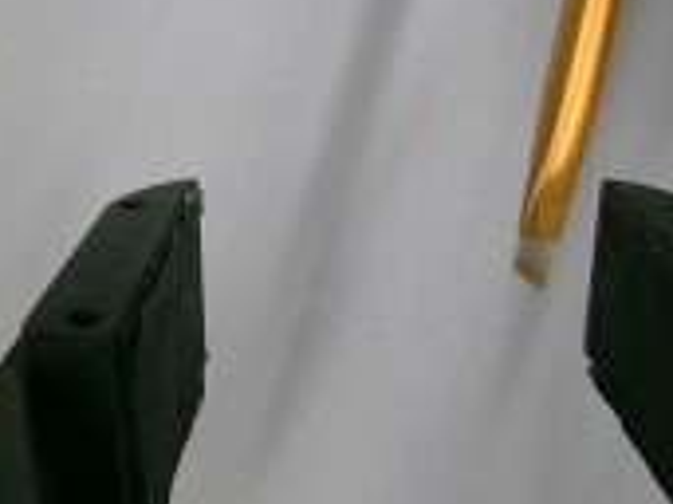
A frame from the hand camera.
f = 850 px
lens-to-pixel column 458, row 116 distance: 16.5 centimetres
lens-to-pixel column 277, row 57 distance: 16.0 centimetres
lens-to-pixel column 446, row 198 distance: 16.7 centimetres
lens-to-pixel column 454, row 427 distance: 17.4 centimetres
lens-to-pixel column 289, row 340 distance: 16.8 centimetres
lens-to-pixel column 214, row 498 distance: 17.0 centimetres
true distance pixel column 446, row 198 to pixel column 458, row 116: 1.6 centimetres
